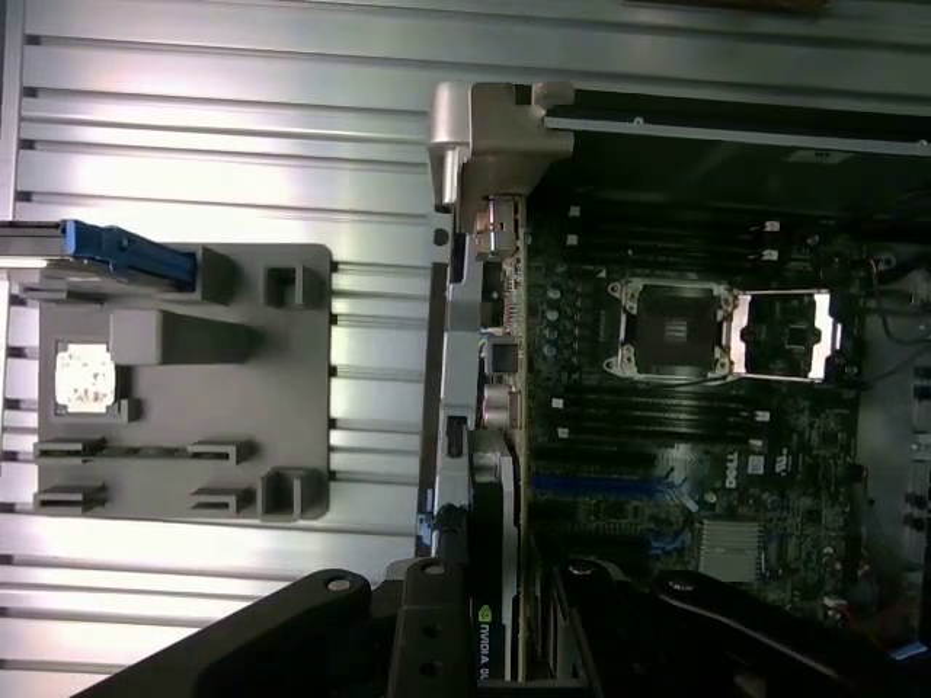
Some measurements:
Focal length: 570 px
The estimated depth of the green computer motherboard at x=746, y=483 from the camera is 42.1 cm.
